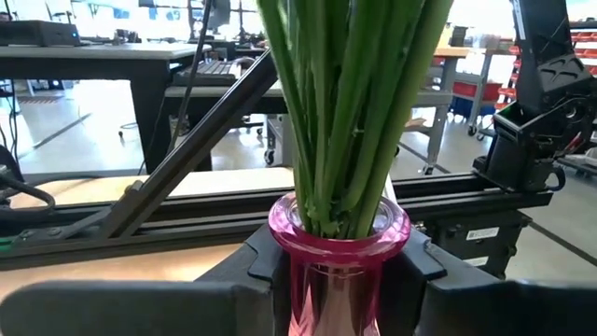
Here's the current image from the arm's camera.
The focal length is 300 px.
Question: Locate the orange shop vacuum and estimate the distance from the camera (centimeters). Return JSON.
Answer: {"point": null, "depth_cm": null}

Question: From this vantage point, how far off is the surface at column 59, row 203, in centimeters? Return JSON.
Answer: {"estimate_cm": 35.0}

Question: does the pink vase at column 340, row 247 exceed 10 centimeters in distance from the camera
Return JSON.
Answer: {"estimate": false}

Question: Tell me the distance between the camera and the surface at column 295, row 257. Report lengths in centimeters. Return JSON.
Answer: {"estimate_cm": 7.6}

